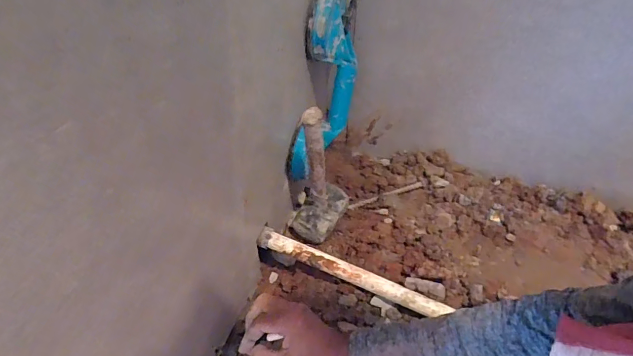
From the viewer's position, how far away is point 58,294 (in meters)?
0.20

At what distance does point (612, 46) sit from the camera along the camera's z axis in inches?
22.93

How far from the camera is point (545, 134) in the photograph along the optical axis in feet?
2.35

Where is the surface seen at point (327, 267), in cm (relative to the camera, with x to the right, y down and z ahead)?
(1.6, 13.5, 61.2)

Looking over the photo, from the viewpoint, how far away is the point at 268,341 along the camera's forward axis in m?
0.48

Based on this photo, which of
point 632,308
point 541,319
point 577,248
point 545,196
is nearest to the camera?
point 632,308

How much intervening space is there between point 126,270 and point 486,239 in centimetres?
62.6

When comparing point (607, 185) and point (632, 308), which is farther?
point (607, 185)

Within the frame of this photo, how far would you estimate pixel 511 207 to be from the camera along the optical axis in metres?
0.74

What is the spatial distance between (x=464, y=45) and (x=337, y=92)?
0.22 m

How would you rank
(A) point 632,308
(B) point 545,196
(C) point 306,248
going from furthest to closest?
(B) point 545,196 > (C) point 306,248 > (A) point 632,308

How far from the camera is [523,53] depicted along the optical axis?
24.71 inches

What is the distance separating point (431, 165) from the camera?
80.7 cm

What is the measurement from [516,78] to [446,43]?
0.13m

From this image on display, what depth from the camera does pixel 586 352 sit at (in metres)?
0.22

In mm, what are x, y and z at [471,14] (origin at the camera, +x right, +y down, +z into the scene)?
(231, -245, 606)

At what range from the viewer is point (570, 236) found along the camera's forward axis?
69.9cm

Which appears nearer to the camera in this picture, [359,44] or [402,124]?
[359,44]

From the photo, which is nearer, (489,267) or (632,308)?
(632,308)

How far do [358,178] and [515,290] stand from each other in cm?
36.5

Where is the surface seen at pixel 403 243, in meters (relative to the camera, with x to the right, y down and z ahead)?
(0.144, 0.109, 0.671)

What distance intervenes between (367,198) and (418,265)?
211 millimetres

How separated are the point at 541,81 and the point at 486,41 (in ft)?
0.35
